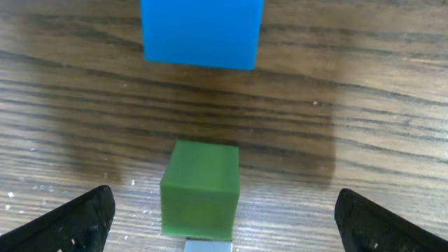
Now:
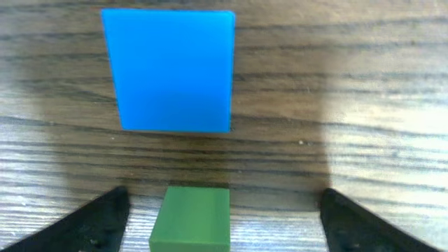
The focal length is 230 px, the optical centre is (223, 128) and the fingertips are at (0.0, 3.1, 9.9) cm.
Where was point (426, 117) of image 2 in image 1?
[444, 84]
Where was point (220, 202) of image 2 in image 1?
[229, 157]
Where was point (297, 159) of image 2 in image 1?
[310, 121]
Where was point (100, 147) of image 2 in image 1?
[112, 94]
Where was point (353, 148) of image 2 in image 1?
[367, 112]
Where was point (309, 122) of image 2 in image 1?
[326, 81]
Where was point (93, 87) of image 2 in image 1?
[109, 27]
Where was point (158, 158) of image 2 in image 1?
[169, 110]
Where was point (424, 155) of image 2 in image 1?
[436, 124]
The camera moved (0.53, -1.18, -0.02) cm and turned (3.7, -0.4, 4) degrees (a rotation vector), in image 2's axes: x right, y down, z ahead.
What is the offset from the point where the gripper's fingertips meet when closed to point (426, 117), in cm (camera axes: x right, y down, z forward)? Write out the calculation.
Same point in image 1: (444, 84)
Lens distortion: small
Without the rotation = (444, 84) rotated by (-3.7, 0.4, -4) degrees = (441, 84)
Shift in y = 84 - 117 = -33 px
Pixels from centre = 84 - 128 = -44 px
Depth = (focal length * move down - pixels from centre * move ahead) / shift = (230 * (-1.18) - (-44) * (-0.02)) / (-33) = (-271.4 - 0.88) / (-33) = -272.28 / (-33) = 8.3 cm
Right of the camera = (x - centre x) * depth / focal length = (426 - 223) * 8.3 / 230 = 7.3 cm
Down from the camera = (y - centre y) * depth / focal length = (117 - 128) * 8.3 / 230 = -0.4 cm
Offset = (right, down, depth) - fingertips = (7.3, -0.4, 8.3) - (0.0, 3.1, 9.9) = (7.3, -3.5, -1.6) cm
Is that point where the fingertips would close? no
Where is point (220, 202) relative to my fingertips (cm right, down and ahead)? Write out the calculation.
Same point in image 1: (229, 157)
Lens distortion: small
Without the rotation = (229, 157) rotated by (-3.7, 0.4, -4) degrees = (233, 172)
Shift in y = 172 - 202 = -30 px
Pixels from centre = 172 - 128 = 44 px
Depth = (focal length * move down - pixels from centre * move ahead) / shift = (230 * (-1.18) - 44 * (-0.02)) / (-30) = (-271.4 - (-0.88)) / (-30) = -270.52 / (-30) = 9.0 cm
Right of the camera = (x - centre x) * depth / focal length = (220 - 223) * 9.0 / 230 = -0.1 cm
Down from the camera = (y - centre y) * depth / focal length = (202 - 128) * 9.0 / 230 = 2.9 cm
Offset = (right, down, depth) - fingertips = (-0.1, 2.9, 9.0) - (0.0, 3.1, 9.9) = (-0.1, -0.2, -0.9) cm
Is that point where the fingertips would close? yes
